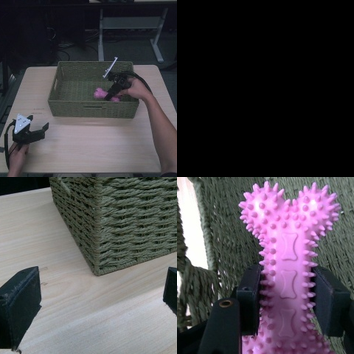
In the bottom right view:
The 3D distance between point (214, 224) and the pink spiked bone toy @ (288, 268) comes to 101 millimetres.
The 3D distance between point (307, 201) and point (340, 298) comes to 48 millimetres.
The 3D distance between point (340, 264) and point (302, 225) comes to 114 millimetres.
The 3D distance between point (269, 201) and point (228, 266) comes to 86 millimetres.
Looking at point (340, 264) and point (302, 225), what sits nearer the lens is point (302, 225).
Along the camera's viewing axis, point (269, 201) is 79 millimetres out.
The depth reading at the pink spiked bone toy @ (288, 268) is 75 millimetres.
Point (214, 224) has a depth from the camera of 149 millimetres.
